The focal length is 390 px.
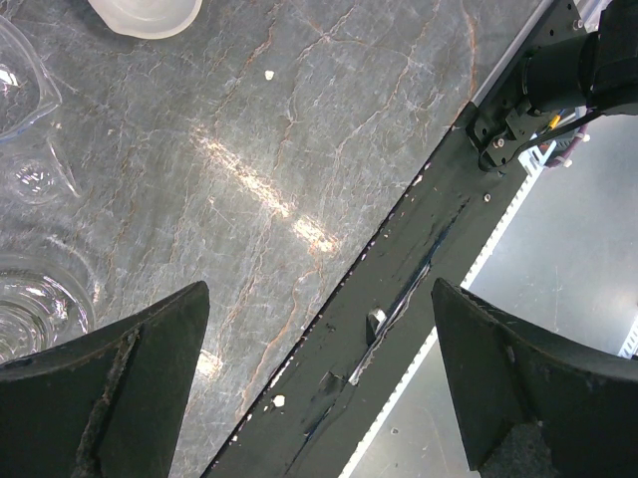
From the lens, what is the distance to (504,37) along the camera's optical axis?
15.04 inches

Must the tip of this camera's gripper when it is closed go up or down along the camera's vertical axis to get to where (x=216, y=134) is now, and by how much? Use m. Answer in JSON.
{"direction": "up", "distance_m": 0.091}

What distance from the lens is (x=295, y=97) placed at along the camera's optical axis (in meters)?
0.289

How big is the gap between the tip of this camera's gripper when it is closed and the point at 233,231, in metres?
0.148

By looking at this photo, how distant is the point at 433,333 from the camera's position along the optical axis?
384mm

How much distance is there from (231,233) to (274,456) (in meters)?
0.188

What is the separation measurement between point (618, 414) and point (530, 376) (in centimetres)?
2.3

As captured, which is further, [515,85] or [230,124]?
[515,85]

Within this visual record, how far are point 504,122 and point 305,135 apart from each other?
20.8 cm

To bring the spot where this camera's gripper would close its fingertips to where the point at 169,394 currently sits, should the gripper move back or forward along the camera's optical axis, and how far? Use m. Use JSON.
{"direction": "back", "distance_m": 0.038}

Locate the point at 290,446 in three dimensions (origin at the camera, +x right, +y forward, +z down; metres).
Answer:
(-0.028, 0.324, 0.172)

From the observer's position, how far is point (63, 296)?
234 mm

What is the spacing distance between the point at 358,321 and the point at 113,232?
0.667ft

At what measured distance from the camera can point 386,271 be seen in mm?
348

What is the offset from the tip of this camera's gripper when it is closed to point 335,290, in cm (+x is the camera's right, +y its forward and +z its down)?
(1.1, 18.0, 2.3)

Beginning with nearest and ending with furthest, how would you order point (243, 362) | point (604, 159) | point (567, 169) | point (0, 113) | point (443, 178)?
point (0, 113) < point (243, 362) < point (443, 178) < point (567, 169) < point (604, 159)

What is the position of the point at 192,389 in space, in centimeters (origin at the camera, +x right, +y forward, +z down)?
(-9.5, 28.1, 10.8)

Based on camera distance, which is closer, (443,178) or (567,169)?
(443,178)

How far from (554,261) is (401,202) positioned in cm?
24.7

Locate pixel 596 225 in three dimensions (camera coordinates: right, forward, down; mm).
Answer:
(350, 498, -19)

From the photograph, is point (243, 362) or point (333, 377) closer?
point (243, 362)

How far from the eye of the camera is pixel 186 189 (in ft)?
0.858

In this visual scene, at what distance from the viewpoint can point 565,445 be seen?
6.8 centimetres

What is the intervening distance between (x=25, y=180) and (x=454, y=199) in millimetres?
333

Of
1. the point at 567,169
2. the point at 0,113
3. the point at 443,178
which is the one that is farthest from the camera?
the point at 567,169

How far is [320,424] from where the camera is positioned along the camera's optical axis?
1.100 ft

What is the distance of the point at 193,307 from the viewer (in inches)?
5.22
